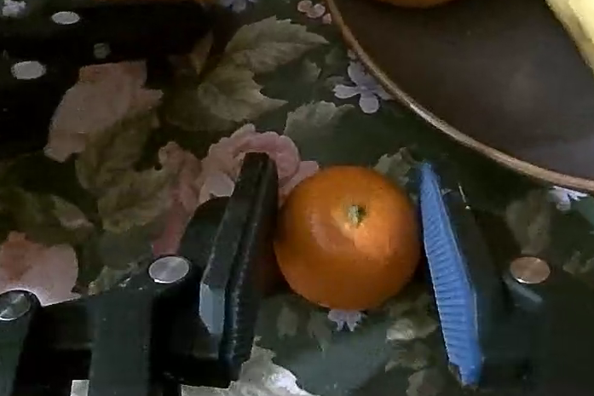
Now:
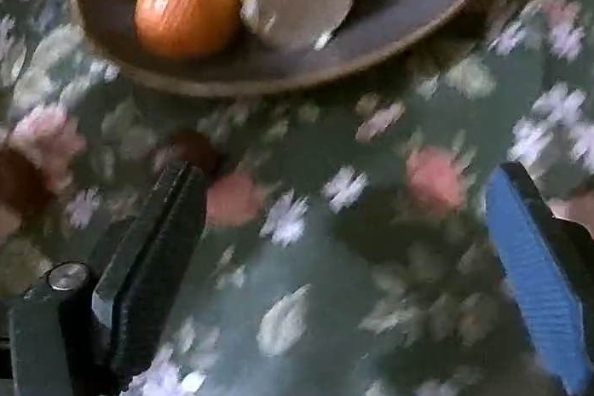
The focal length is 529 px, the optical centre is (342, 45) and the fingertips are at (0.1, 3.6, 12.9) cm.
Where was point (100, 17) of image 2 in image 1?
[363, 25]
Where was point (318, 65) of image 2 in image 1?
out of view
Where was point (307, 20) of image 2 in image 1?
out of view
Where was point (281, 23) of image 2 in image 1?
out of view
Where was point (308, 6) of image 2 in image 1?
out of view
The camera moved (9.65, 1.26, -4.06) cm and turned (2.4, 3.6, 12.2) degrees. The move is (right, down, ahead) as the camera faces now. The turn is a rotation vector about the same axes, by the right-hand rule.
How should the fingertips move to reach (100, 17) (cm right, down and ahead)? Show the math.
In image 1: (363, 25)
Lens distortion: too large to triangulate
Depth by eye ≈ 19.9 cm
Right of the camera ≈ -9.9 cm
Down from the camera ≈ -1.1 cm
From the fingertips = (right, down, depth) - fingertips = (-9.9, -1.1, 19.9) - (0.1, 3.6, 12.9) = (-10.0, -4.7, 7.0) cm
Would closing now pinch that exact spot? no
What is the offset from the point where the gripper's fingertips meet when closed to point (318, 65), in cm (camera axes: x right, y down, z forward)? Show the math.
In image 1: out of view, so can't triangulate
Depth by eye ≈ 16.5 cm
Right of the camera = (x - centre x) * depth / focal length = (318 - 342) * 16.5 / 529 = -0.7 cm
Down from the camera = (y - centre y) * depth / focal length = (65 - 45) * 16.5 / 529 = 0.6 cm
From the fingertips = (right, down, depth) - fingertips = (-0.7, 0.6, 16.5) - (0.1, 3.6, 12.9) = (-0.8, -3.0, 3.6) cm
Would closing now pinch that exact spot? no
